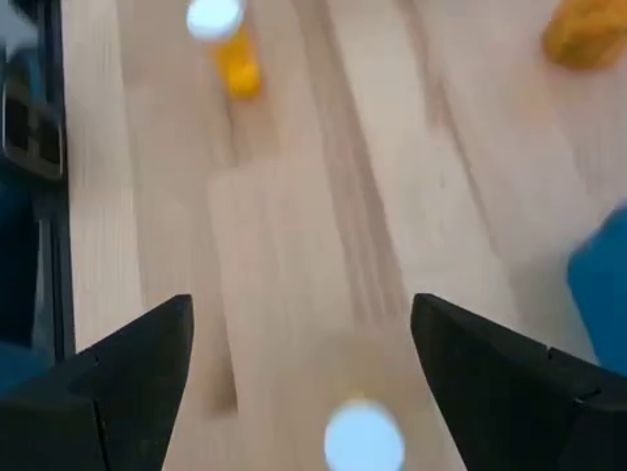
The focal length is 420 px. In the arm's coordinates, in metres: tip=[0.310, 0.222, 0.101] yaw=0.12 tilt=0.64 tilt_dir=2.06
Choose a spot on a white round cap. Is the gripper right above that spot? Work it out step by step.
White round cap: at (365, 438)
Spot straight below the gripper: (339, 323)
Error right in the picture ≈ 0.012 m
Error up in the picture ≈ -0.041 m
Picture right, in the arm's axes = (cos(yaw), sin(yaw)) = (cos(0.12), sin(0.12)) = (0.993, 0.120)
Picture up, in the arm's axes = (-sin(yaw), cos(yaw)) = (-0.120, 0.993)
Move = error right × picture right + error up × picture up = 0.012 × (0.993, 0.120) + (-0.041) × (-0.120, 0.993) = (0.017, -0.039) m
Goal = tip + move = (0.310, 0.222) + (0.017, -0.039) = (0.327, 0.183) m
Length of the move = √(0.017² + (-0.039)²) = 0.043 m
Lined up (within 0.02 m)? 0.043 ≥ 0.02, so no
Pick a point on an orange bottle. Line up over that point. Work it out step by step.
Orange bottle: at (596, 26)
Spot straight below the gripper: (339, 323)
Error right in the picture ≈ 0.124 m
Error up in the picture ≈ 0.132 m
Picture right, in the arm's axes = (cos(yaw), sin(yaw)) = (cos(0.12), sin(0.12)) = (0.993, 0.120)
Picture up, in the arm's axes = (-sin(yaw), cos(yaw)) = (-0.120, 0.993)
Move = error right × picture right + error up × picture up = 0.124 × (0.993, 0.120) + 0.132 × (-0.120, 0.993) = (0.107, 0.146) m
Goal = tip + move = (0.310, 0.222) + (0.107, 0.146) = (0.417, 0.368) m
Length of the move = √(0.107² + 0.146²) = 0.181 m
Lined up before the move (within 0.02 m)? 0.181 ≥ 0.02, so no
